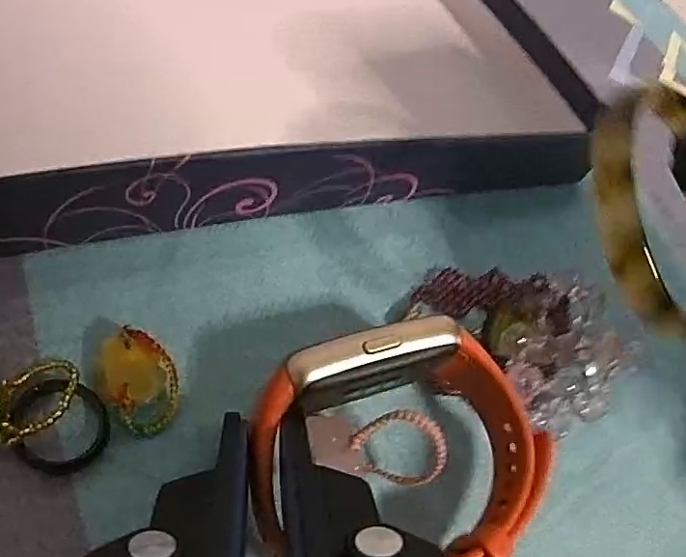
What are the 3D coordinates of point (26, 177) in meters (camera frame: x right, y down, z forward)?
(-0.066, -0.022, 0.110)

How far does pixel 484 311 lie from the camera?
0.177m

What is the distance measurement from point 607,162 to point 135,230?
0.112m

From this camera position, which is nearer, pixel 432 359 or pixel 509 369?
pixel 432 359

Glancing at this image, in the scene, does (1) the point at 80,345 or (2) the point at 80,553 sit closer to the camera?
(2) the point at 80,553

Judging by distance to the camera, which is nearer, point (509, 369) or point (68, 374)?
point (68, 374)

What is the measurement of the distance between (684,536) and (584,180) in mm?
147

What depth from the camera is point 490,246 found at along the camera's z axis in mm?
194

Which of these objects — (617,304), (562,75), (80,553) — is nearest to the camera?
(80,553)

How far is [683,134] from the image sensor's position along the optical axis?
13.0 centimetres

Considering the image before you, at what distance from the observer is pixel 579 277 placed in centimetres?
20.3

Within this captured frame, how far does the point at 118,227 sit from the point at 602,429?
0.155 metres

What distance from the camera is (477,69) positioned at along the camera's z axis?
9.91 inches

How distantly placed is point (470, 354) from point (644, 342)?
0.340 feet

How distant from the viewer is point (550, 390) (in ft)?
0.543

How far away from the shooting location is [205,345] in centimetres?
14.1

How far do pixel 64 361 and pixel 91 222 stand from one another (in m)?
0.035

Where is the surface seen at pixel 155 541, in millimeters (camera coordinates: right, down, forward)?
(-26, 38, 75)

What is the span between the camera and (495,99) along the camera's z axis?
0.799 ft

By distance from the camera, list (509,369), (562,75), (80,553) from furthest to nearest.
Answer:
1. (562,75)
2. (509,369)
3. (80,553)

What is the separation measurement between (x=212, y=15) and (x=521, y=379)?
16.8 cm

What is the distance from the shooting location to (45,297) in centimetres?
13.1

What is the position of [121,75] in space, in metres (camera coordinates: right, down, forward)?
(-0.070, -0.066, 0.174)
